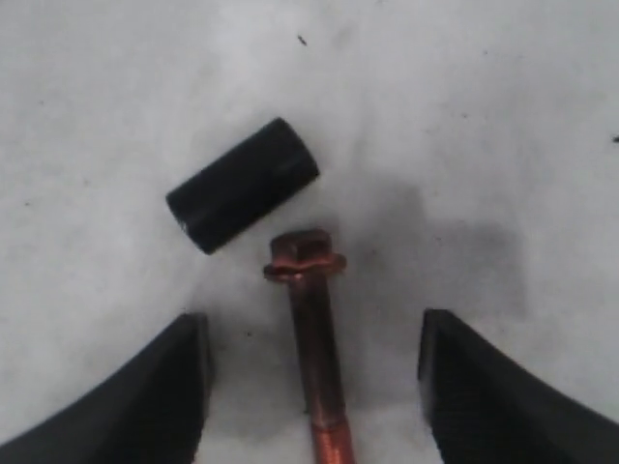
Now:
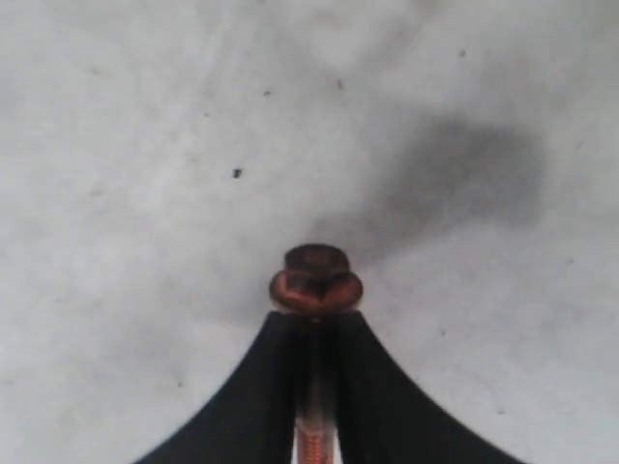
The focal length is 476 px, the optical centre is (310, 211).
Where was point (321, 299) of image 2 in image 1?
moved
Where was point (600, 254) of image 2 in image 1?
out of view
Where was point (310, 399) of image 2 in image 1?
moved
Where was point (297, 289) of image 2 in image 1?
moved
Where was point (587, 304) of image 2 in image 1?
out of view
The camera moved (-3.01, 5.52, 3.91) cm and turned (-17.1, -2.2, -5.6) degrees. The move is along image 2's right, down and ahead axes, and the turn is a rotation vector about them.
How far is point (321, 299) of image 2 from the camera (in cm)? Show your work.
In image 1: it moved, so can't triangulate
Estimated depth ≈ 9.9 cm
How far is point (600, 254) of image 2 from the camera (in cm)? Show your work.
In image 1: out of view, so can't triangulate
Estimated depth ≈ 11.9 cm
